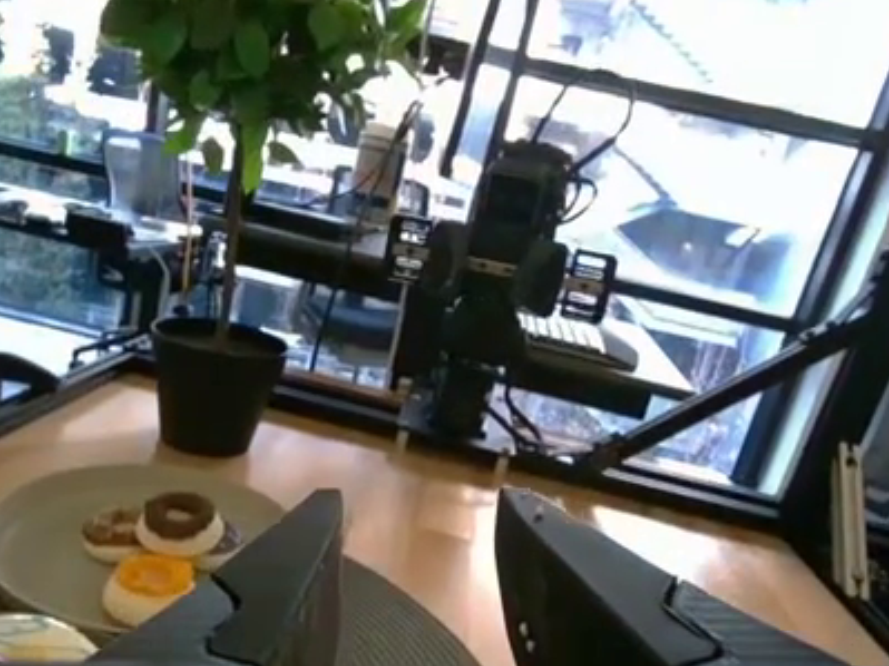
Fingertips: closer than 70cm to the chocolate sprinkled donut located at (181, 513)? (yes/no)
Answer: Yes.
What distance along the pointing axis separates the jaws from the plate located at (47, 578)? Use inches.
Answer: Approx. 9.8in.
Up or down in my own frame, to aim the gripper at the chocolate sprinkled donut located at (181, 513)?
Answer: It's down.
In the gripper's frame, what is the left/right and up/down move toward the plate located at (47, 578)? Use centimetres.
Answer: It's 18.6cm to the left and 17.8cm down.
